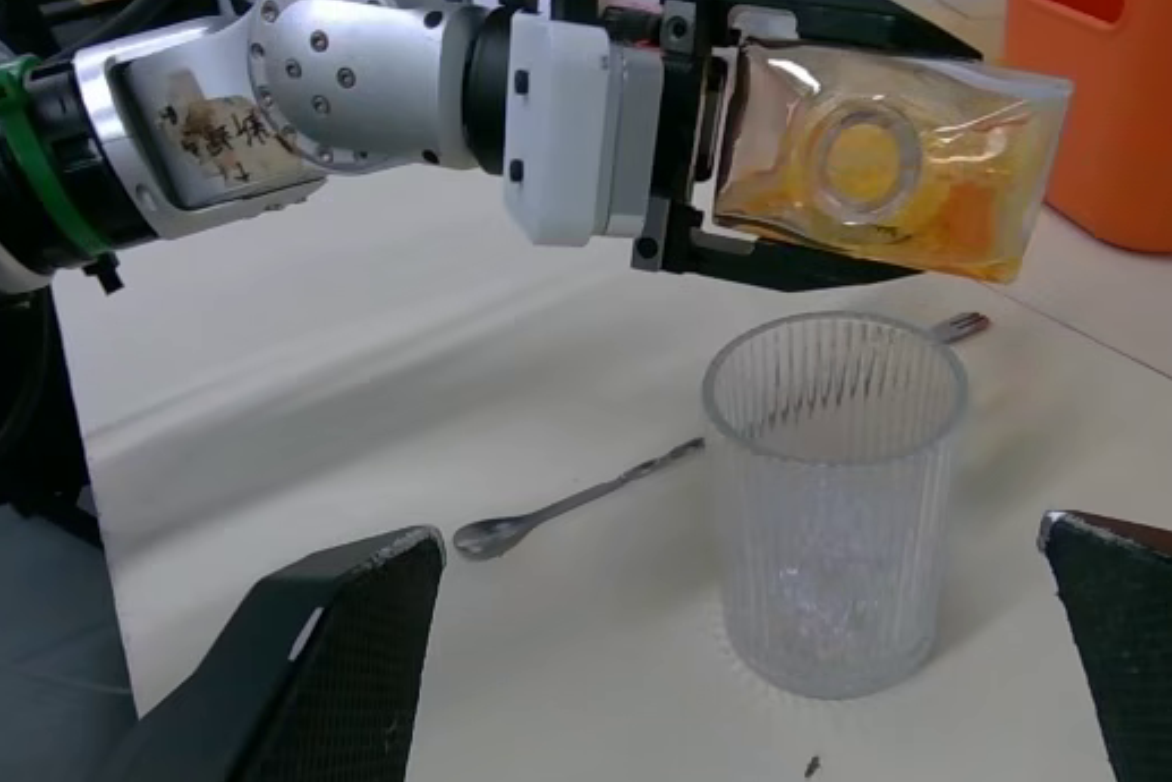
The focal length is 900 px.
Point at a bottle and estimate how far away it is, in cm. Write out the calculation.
Location: (903, 162)
Edge pixels: (725, 126), (1042, 183)
Size in pixels = √((1042 − 725)² + (183 − 126)²) = 322 px
Real size ≈ 8.4 cm
Depth = focal length × real size / size in pixels = 900 × 8.4 / 322 = 23.5 cm
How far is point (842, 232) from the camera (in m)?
0.24
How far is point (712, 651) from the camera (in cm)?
28.4
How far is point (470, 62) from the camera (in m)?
0.24
